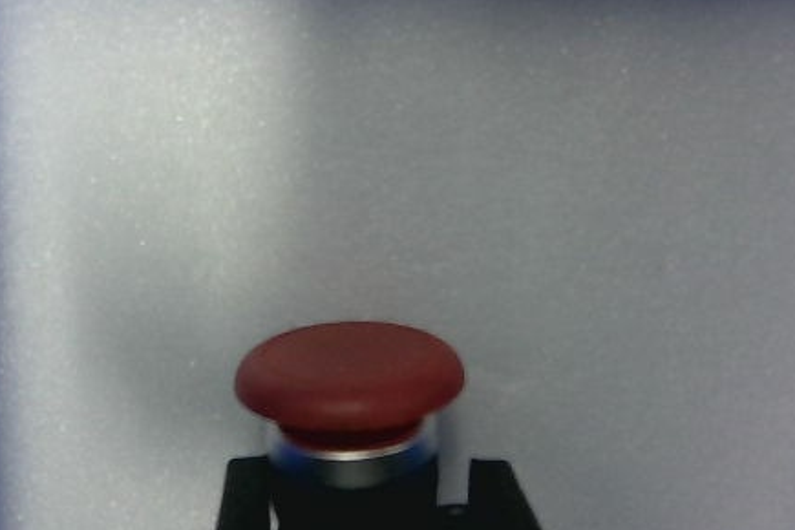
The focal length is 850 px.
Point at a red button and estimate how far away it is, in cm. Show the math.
Pixel: (340, 384)
Edges: (236, 386), (461, 386)
Apparent size = 461 − 236 = 225 px
Real size ≈ 4.1 cm
Distance = focal length × real size / apparent size = 850 × 4.1 / 225 = 15.5 cm
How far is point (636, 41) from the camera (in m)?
0.180
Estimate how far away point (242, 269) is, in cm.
19.1
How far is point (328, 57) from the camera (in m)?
0.180
